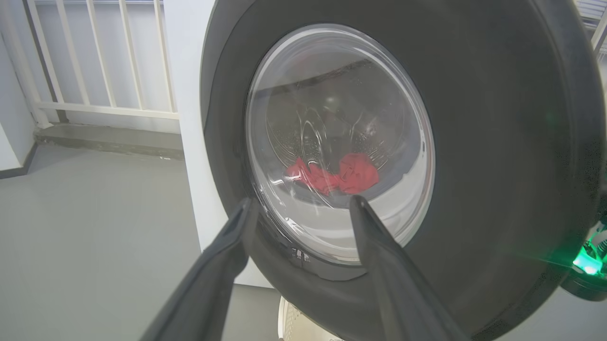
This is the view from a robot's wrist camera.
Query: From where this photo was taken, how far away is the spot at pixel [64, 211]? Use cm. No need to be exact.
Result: 89 centimetres
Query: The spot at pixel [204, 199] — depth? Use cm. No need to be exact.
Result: 52 centimetres
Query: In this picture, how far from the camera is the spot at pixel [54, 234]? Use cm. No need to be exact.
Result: 77 centimetres
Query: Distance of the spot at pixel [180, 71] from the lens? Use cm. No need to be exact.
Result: 39 centimetres
